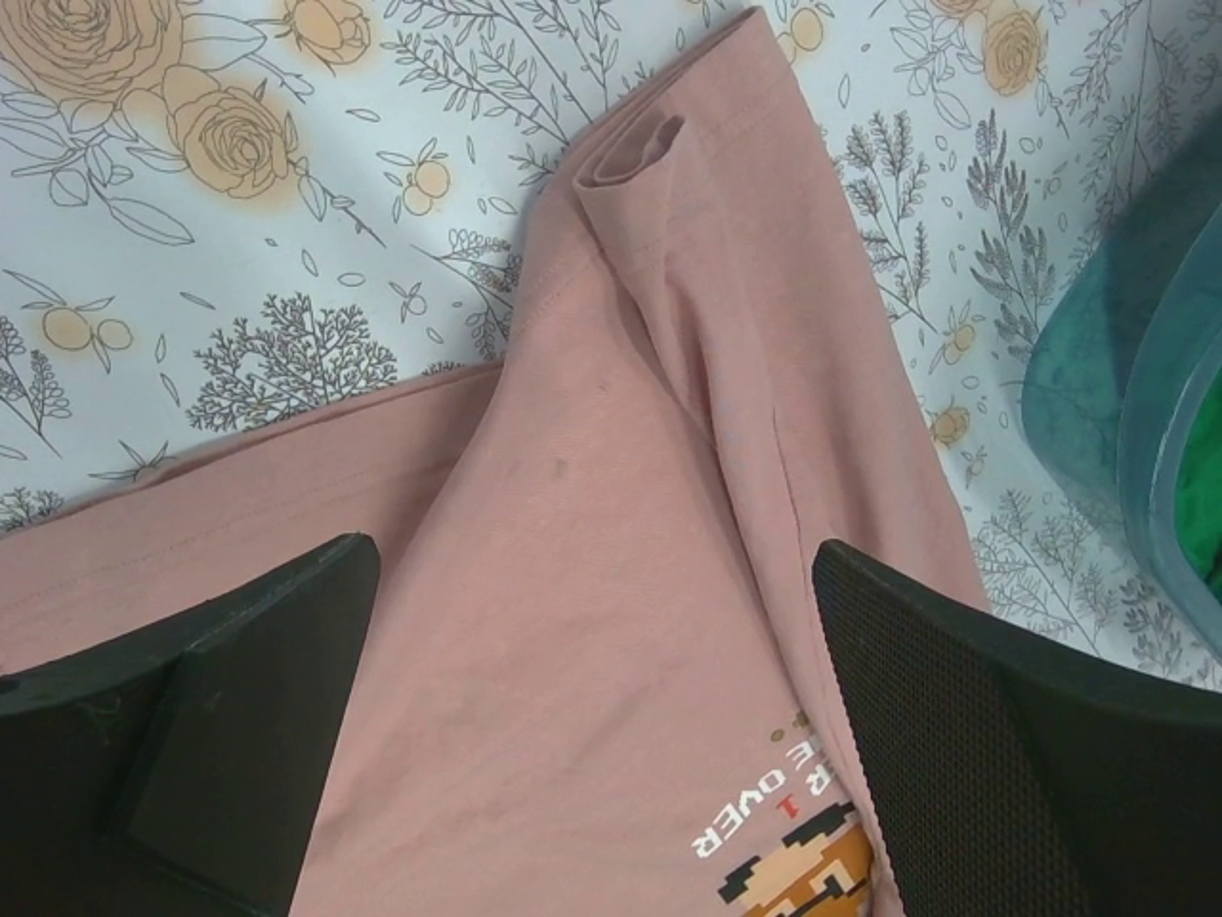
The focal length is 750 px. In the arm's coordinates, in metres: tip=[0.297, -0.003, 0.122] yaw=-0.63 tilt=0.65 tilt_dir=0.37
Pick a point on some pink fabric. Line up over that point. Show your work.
Pink fabric: at (600, 511)
Spot straight below the gripper: (467, 415)
Error right in the image ≈ 0.047 m
Error up in the image ≈ -0.040 m
Image right, in the arm's axes = (cos(yaw), sin(yaw)) = (cos(-0.63), sin(-0.63)) = (0.808, -0.589)
Image up, in the arm's axes = (-sin(yaw), cos(yaw)) = (0.589, 0.808)
Move = error right · image right + error up · image up = 0.047 · (0.808, -0.589) + (-0.040) · (0.589, 0.808) = (0.014, -0.060) m
Goal = tip + move = (0.297, -0.003) + (0.014, -0.060) = (0.311, -0.063) m
Length of the move = √(0.014² + (-0.060)²) = 0.062 m
Lined up before the move (within 0.02 m)? 0.062 ≥ 0.02, so no
